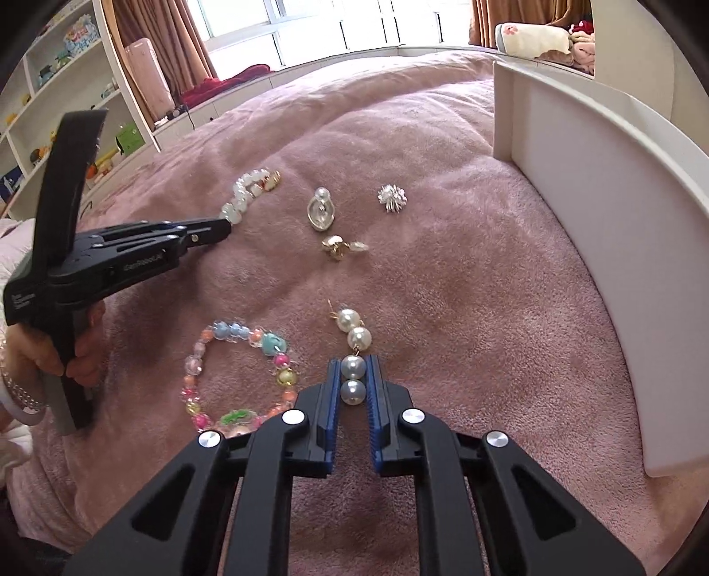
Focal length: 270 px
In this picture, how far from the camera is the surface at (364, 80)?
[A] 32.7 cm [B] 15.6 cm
[A]
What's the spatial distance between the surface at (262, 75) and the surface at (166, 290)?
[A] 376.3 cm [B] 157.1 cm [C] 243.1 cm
[B]
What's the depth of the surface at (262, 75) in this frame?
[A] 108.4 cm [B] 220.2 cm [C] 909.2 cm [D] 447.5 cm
[A]
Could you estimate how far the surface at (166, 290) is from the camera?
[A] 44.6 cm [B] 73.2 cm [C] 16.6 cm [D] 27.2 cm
[C]
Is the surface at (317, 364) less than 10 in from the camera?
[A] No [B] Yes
[B]
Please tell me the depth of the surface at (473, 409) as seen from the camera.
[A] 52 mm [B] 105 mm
[B]
